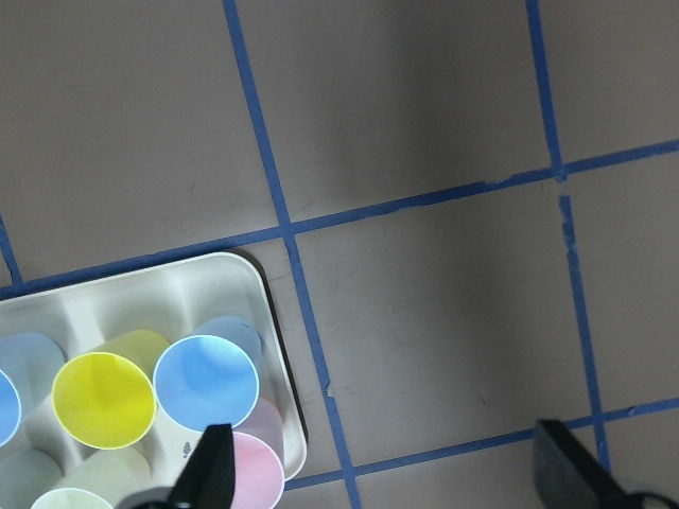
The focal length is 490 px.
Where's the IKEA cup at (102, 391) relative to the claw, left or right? Left.
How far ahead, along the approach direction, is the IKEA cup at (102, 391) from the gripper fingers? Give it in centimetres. 21.2 cm.
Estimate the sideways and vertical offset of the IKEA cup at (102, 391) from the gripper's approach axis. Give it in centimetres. 20.0 cm to the left; 7.2 cm down.
